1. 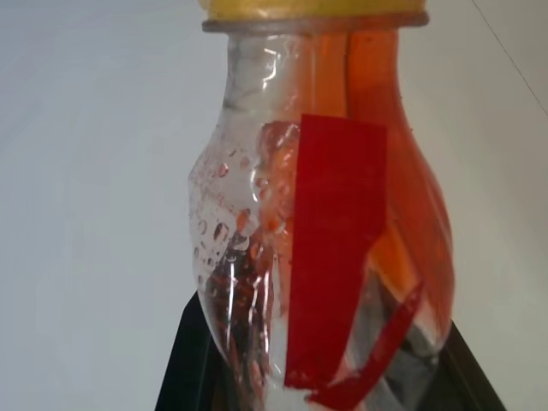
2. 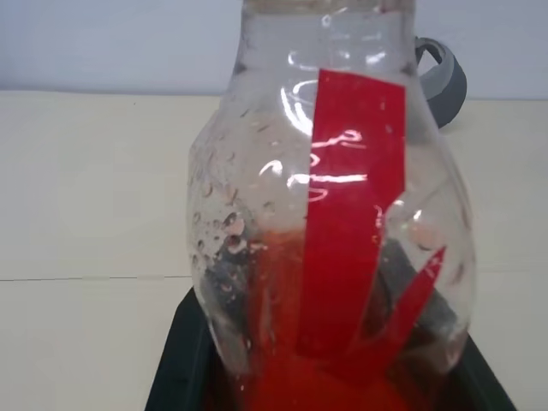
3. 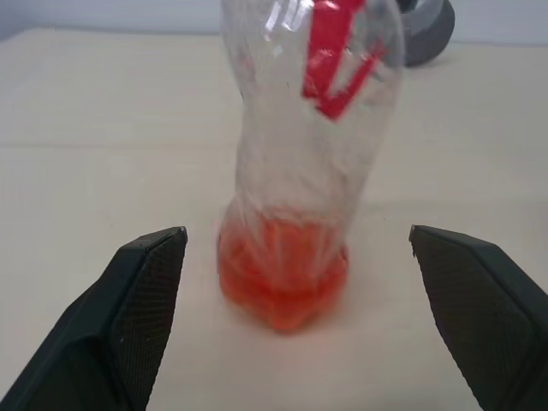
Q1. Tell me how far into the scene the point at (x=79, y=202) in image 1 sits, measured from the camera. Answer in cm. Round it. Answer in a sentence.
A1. The depth is 35 centimetres.

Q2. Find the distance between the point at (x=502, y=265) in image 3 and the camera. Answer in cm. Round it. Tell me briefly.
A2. 7 centimetres, roughly.

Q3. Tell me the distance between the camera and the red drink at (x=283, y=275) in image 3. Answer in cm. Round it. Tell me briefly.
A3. Approximately 13 centimetres.

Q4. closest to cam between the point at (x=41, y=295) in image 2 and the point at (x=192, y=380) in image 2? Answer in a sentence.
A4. The point at (x=192, y=380) in image 2 is nearer.

